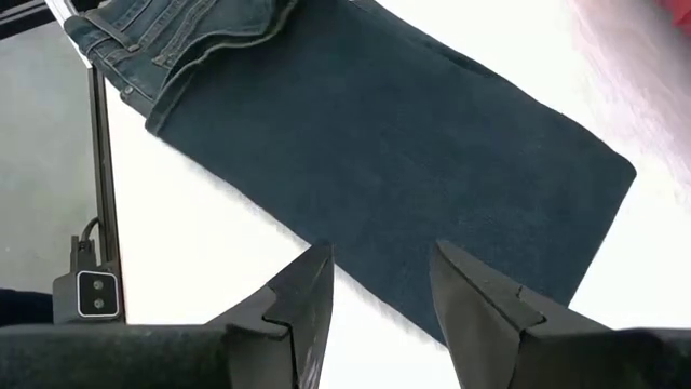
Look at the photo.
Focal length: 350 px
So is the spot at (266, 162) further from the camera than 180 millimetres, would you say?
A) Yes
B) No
A
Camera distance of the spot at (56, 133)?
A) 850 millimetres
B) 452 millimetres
B
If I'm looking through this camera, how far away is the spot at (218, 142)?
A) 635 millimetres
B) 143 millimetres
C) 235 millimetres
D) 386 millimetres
D
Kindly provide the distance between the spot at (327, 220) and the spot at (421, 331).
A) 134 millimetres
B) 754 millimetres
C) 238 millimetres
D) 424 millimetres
A
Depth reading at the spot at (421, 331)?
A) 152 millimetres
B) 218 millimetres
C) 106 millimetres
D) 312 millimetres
D
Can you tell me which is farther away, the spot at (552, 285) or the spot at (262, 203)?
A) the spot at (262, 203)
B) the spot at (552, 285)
A
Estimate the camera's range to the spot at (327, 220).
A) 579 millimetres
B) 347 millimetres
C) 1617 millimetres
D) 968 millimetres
B
